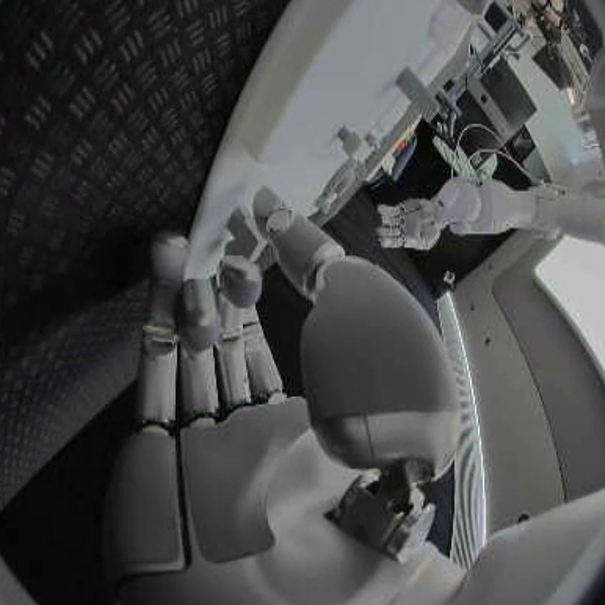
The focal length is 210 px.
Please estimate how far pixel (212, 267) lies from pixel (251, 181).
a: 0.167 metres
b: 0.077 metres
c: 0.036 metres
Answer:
b
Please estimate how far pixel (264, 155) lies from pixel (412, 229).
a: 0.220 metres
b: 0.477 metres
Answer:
b
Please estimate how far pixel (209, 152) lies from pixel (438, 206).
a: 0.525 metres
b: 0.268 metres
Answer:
a
